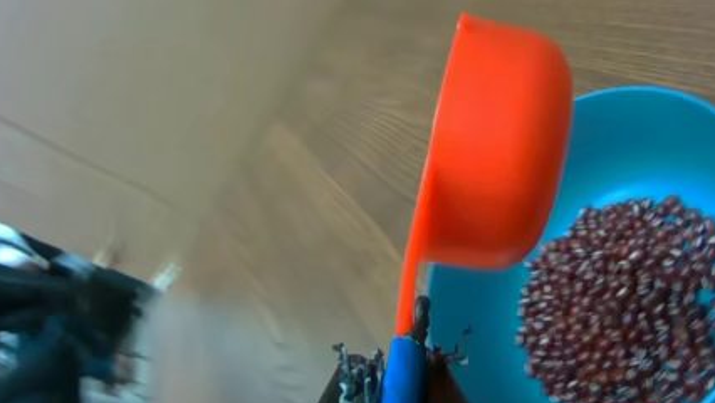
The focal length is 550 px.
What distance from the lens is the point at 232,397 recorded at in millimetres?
622

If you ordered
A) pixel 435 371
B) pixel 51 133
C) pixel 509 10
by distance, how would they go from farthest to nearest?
pixel 51 133 → pixel 509 10 → pixel 435 371

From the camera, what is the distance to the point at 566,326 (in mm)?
270

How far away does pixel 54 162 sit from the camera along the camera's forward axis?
2.818 feet

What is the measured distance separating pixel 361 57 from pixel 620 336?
2.009 ft

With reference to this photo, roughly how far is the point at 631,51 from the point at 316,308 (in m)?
0.379

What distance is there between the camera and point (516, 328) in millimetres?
293

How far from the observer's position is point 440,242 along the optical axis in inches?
4.91

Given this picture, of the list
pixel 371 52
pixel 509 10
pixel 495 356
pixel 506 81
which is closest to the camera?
pixel 506 81

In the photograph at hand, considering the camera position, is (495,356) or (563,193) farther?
(563,193)

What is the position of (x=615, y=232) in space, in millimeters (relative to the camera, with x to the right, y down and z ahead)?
(135, 16, 274)

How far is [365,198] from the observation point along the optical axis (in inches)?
23.38

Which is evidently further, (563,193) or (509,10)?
(509,10)

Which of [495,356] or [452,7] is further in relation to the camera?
[452,7]

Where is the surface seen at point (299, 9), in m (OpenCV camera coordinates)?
(-0.094, -0.319, 0.907)

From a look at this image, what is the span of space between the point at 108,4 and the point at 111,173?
0.846ft

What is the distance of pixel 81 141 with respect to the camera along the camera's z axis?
86.4cm

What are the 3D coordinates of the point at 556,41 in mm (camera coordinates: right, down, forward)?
(176, -141, 461)

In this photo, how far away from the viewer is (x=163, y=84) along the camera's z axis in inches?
34.53

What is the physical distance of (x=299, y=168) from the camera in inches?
30.26

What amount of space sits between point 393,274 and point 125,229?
24.03 inches

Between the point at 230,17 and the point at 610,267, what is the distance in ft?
2.495

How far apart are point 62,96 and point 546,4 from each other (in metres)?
0.692
